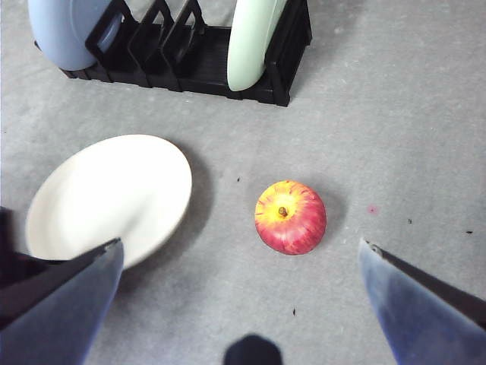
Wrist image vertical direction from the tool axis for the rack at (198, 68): up
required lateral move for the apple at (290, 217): right
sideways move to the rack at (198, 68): left 3 inches
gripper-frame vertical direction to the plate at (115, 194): down
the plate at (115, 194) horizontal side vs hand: left
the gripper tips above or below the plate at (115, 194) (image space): below
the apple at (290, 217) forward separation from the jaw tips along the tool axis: 7 inches
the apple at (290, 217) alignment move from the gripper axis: right 2 inches and down 3 inches
